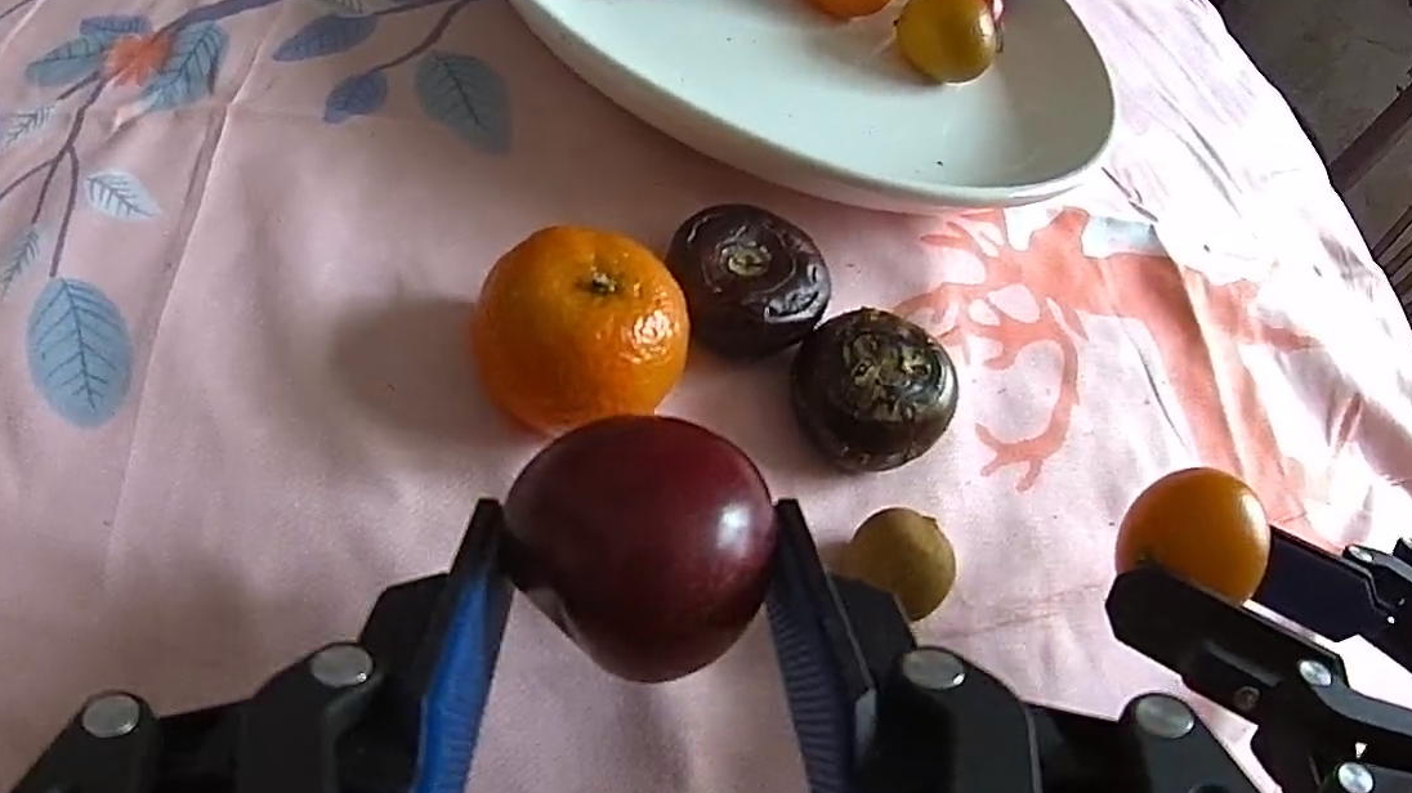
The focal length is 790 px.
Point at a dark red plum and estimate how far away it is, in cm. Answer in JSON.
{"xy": [640, 546], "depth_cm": 10.0}
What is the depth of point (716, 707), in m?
0.144
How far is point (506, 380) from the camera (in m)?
0.158
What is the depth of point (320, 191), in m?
0.192
